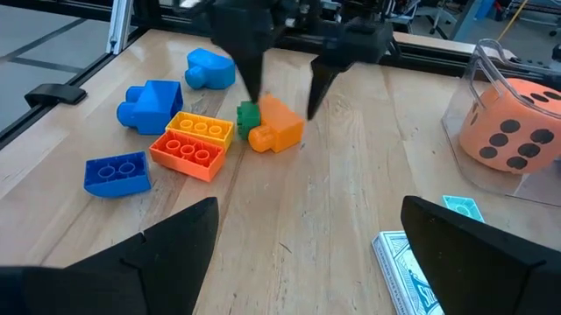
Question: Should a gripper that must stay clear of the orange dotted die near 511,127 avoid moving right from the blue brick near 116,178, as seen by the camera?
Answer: yes

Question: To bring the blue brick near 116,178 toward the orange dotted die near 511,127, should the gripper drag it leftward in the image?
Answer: no

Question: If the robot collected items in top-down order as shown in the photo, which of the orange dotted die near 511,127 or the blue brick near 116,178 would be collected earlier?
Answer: the orange dotted die

